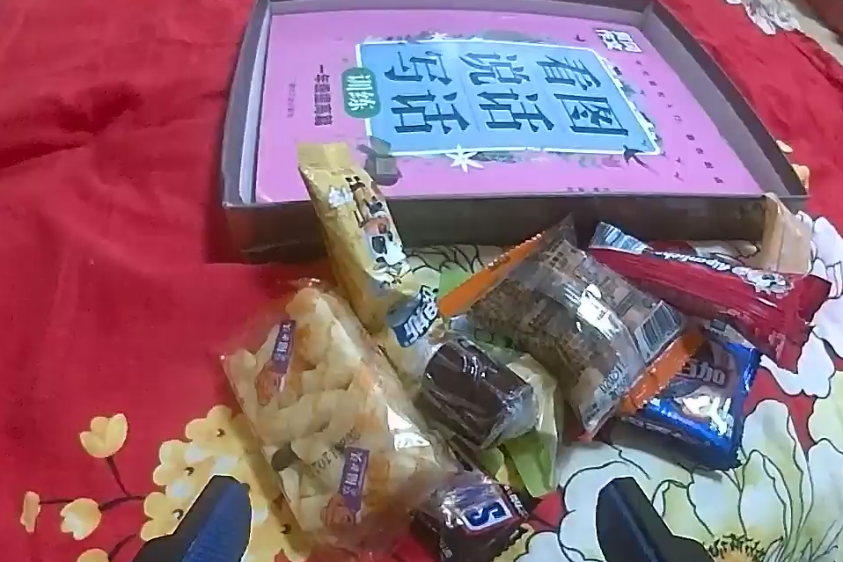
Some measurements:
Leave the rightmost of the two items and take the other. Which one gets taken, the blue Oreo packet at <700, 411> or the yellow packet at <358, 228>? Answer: the yellow packet
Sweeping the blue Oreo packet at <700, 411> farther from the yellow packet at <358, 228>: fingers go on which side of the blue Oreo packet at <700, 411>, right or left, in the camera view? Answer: left
